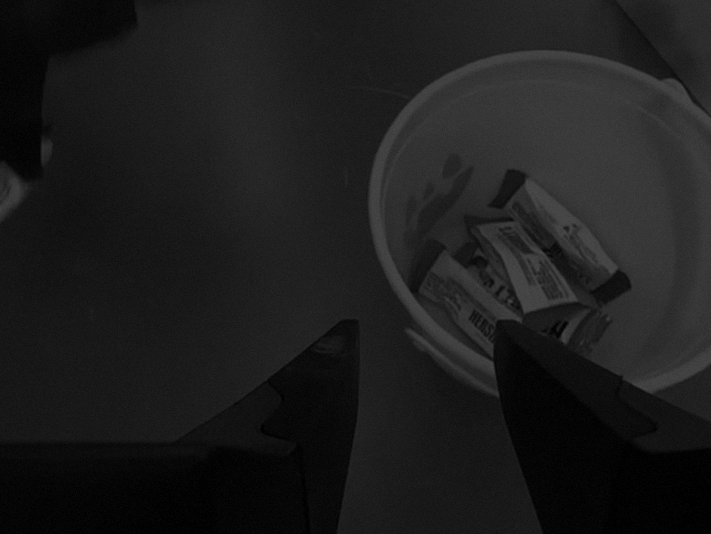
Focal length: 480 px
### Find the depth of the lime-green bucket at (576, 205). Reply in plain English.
About 260 mm.

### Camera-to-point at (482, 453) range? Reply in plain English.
It's roughly 245 mm from the lens.

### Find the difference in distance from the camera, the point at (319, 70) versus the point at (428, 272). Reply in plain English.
Something like 99 mm.

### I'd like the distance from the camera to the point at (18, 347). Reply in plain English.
293 mm.

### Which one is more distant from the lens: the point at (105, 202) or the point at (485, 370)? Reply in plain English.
I think the point at (105, 202).

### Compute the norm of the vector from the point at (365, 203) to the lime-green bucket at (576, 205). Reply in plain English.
~129 mm

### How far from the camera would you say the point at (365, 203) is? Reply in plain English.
The camera is 314 mm from the point at (365, 203).

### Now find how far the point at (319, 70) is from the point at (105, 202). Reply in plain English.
Just about 177 mm.

